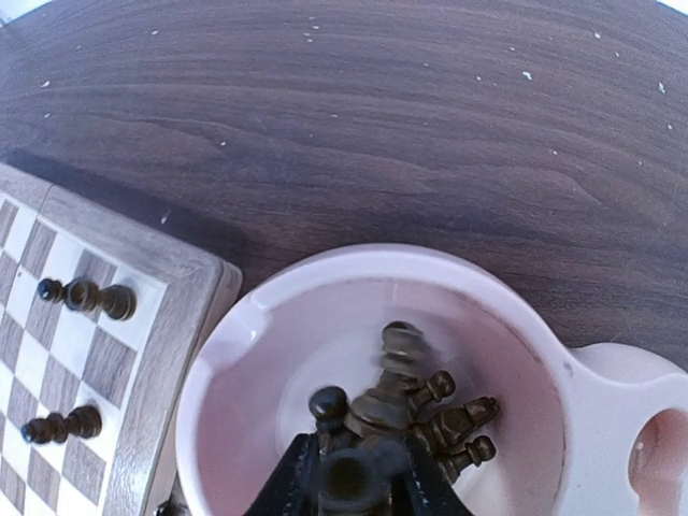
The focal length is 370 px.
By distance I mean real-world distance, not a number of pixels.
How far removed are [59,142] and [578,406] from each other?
0.353m

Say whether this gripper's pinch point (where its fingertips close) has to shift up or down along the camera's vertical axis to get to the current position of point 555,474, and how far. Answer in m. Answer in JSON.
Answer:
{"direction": "down", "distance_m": 0.018}

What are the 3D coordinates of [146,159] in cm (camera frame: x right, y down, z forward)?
(-12.5, -5.9, 19.6)

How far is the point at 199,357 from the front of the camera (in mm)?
112

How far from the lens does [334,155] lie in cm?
18.0

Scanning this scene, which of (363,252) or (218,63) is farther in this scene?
(218,63)

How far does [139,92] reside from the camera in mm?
214

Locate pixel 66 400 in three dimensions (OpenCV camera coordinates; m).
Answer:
(-0.145, 0.075, 0.138)

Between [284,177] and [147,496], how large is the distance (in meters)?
0.170

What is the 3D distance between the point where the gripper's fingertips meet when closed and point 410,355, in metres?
0.055

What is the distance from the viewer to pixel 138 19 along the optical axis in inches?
9.62

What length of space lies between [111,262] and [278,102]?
12.5 centimetres

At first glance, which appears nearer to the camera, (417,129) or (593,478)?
(593,478)

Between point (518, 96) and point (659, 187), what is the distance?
0.330 feet

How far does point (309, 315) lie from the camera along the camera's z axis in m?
0.126

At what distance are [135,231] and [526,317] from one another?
0.551ft

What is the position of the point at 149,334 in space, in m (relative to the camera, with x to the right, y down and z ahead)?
(-0.087, 0.035, 0.141)

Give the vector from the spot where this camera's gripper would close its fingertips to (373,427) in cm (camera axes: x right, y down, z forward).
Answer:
(0.7, 0.4, 2.2)

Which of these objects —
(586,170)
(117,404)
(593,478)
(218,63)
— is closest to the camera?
(593,478)

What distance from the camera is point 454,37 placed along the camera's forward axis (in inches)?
7.65

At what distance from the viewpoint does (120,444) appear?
130mm

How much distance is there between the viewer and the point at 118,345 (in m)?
0.142

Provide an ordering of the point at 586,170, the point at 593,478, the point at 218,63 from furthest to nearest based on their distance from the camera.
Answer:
the point at 218,63
the point at 586,170
the point at 593,478

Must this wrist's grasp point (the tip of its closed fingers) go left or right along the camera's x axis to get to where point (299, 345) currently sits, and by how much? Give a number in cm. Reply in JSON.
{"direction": "left", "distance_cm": 2.1}

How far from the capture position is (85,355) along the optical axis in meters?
0.142

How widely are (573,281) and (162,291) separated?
18.8 centimetres
